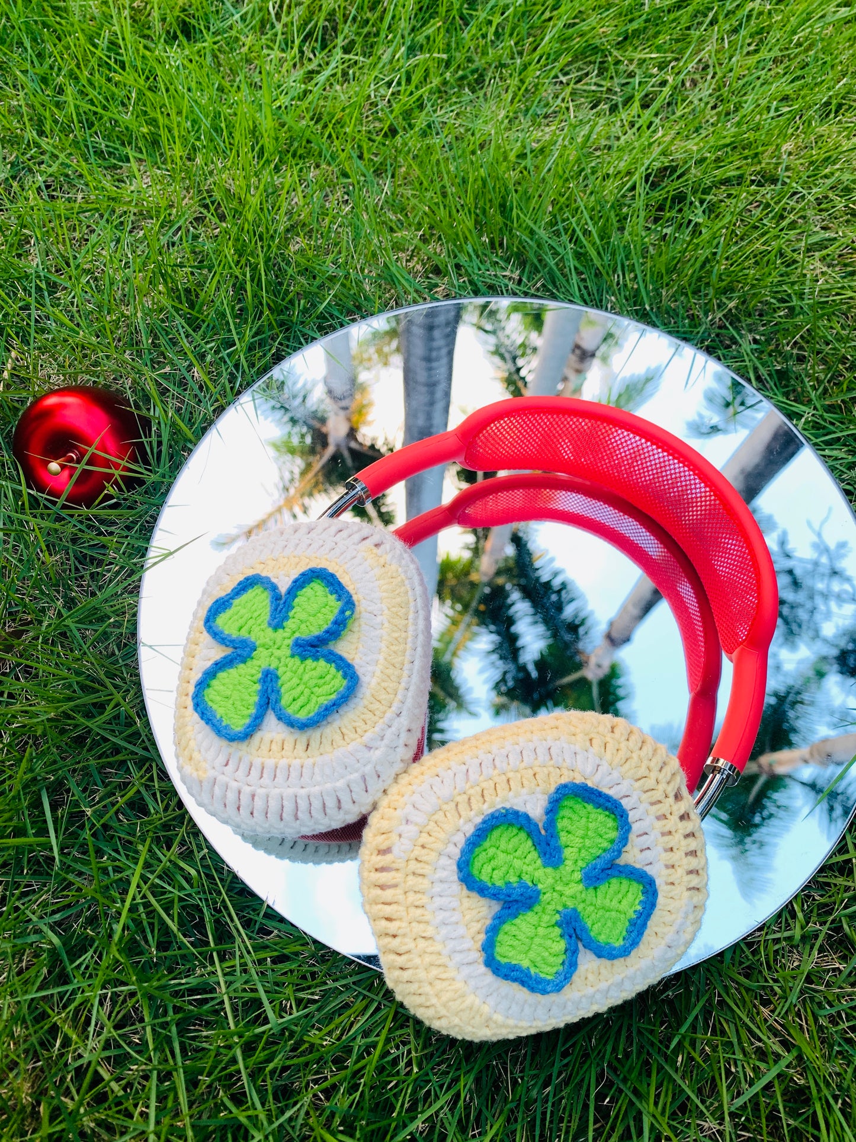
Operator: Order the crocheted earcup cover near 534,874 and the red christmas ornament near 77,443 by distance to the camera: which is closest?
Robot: The crocheted earcup cover.
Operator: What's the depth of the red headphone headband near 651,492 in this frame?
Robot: 49.9 cm.
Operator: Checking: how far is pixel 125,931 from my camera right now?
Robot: 48.4 cm.
